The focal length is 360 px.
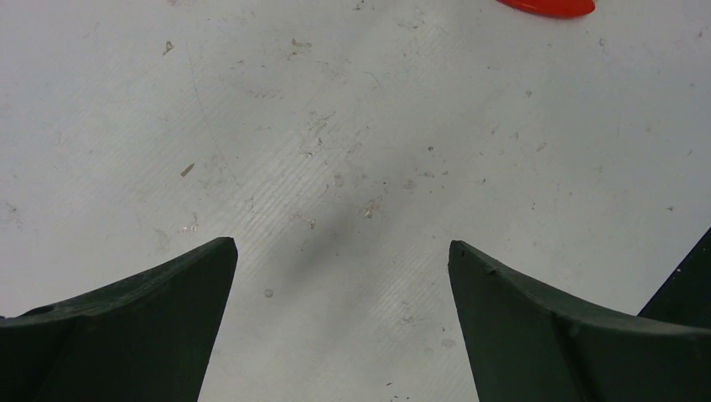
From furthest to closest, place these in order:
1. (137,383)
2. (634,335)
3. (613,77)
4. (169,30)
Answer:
(613,77)
(169,30)
(137,383)
(634,335)

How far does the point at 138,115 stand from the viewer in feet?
0.872

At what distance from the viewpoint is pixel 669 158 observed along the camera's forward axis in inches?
11.94

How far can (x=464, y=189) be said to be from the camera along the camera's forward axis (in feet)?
0.942

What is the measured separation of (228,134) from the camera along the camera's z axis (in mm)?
271

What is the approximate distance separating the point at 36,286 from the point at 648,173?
0.486m

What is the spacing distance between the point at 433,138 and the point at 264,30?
0.503 ft

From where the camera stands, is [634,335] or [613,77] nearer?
[634,335]

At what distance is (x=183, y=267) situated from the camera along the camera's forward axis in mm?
106

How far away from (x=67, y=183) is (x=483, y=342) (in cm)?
29.6

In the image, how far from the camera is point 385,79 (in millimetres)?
282

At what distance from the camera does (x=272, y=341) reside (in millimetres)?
273

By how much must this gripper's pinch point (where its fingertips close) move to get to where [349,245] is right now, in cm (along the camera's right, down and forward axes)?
(0.2, 1.4, 12.9)

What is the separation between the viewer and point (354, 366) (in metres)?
0.279

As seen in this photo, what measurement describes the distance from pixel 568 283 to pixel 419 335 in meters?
0.131

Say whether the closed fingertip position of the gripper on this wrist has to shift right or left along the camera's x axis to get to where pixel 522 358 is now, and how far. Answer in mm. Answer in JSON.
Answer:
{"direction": "right", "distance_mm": 44}

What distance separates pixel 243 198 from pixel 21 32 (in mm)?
198

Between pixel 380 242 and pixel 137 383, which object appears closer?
pixel 137 383

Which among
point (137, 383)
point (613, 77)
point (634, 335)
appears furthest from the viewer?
point (613, 77)

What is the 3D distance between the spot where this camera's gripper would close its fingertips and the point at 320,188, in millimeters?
133

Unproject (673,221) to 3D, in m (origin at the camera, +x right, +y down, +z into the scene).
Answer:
(0.271, 0.014, 0.303)

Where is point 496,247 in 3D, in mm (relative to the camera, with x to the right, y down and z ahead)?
(115, 34, 289)

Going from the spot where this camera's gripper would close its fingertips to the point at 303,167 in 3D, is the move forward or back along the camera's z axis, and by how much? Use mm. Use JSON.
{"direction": "forward", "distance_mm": 127}

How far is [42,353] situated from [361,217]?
22.9 centimetres

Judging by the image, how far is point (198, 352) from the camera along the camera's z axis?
11.5cm

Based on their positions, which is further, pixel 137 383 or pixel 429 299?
pixel 429 299

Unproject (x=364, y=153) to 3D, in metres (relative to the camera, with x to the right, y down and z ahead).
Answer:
(0.008, -0.040, 0.280)
